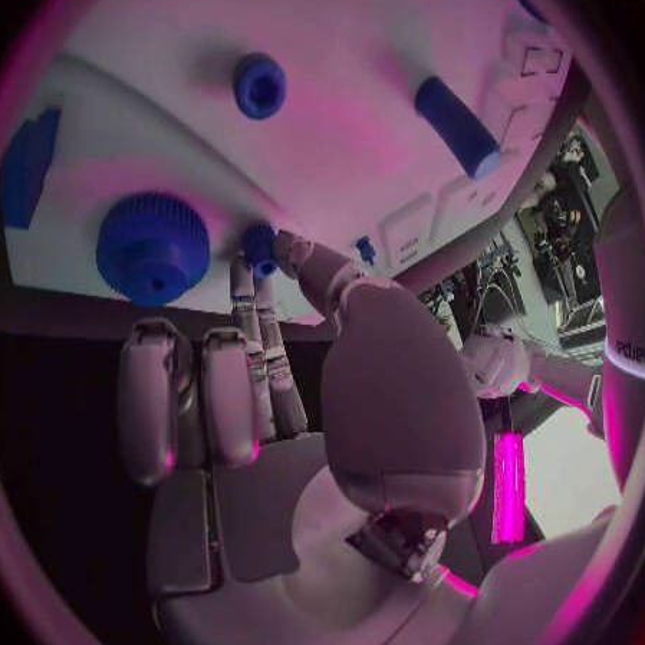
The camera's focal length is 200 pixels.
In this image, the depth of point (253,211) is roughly 9cm.
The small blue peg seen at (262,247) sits 11cm from the camera.
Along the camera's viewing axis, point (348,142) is 8cm out.
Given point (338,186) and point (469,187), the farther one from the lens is point (469,187).
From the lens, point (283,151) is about 7cm away.
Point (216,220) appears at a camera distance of 9cm.
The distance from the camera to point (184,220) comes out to 7cm.
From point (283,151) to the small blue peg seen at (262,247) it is 5cm.
